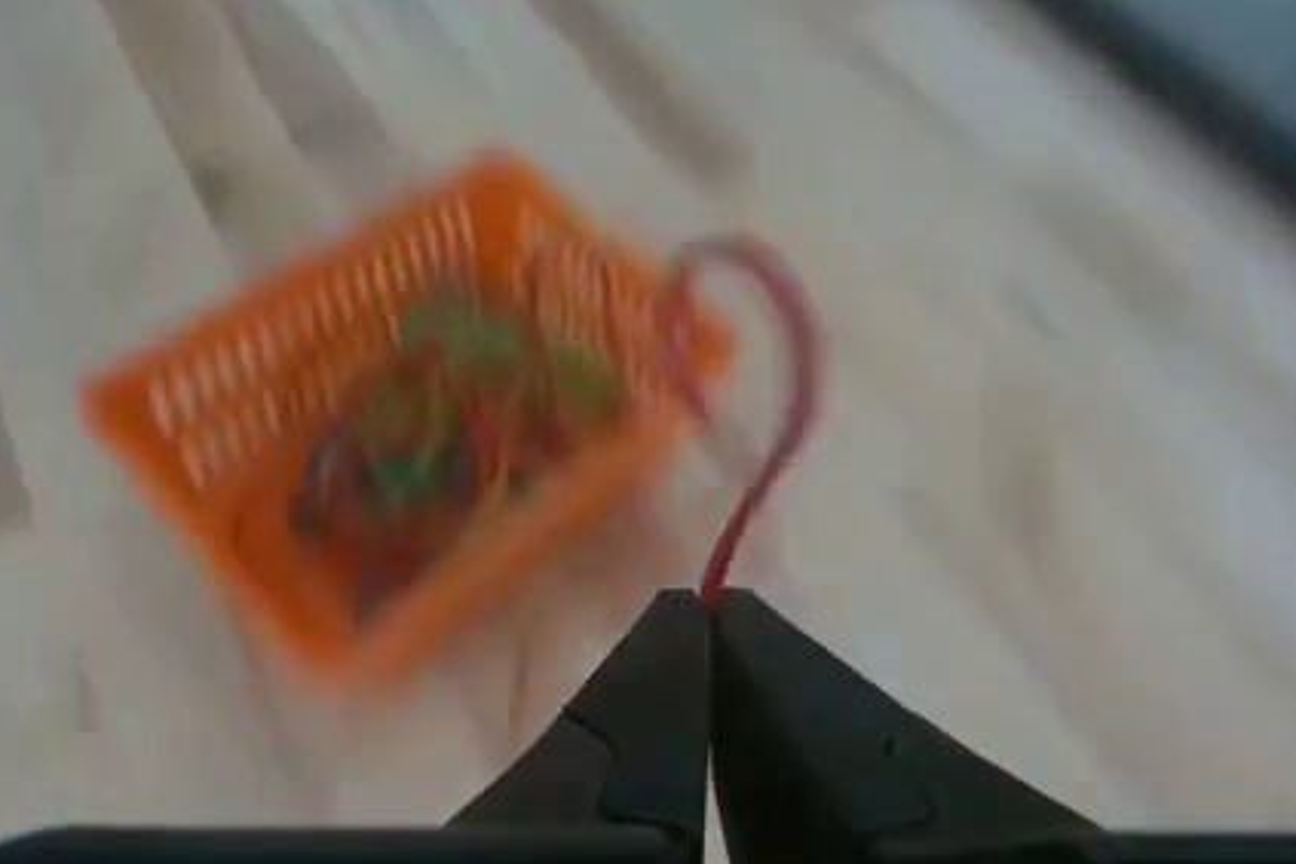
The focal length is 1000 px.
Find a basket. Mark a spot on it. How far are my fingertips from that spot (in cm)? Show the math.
Where the fingertips would meet: pixel (708, 627), depth ≈ 10.9 cm
Basket: pixel (209, 409), depth ≈ 29.9 cm
Ahead = object depth − fingertip depth = 29.9 − 10.9 = 19.0 cm
Right of the fingertips ≈ -13.2 cm
Down from the fingertips ≈ -3.3 cm
Distance = √(ahead² + right² + down²) = √(19.0² + (-13.2)² + (-3.3)²) = 23.4 cm
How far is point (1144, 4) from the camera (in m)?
0.49
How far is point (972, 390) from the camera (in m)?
0.35
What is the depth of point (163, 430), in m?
0.29
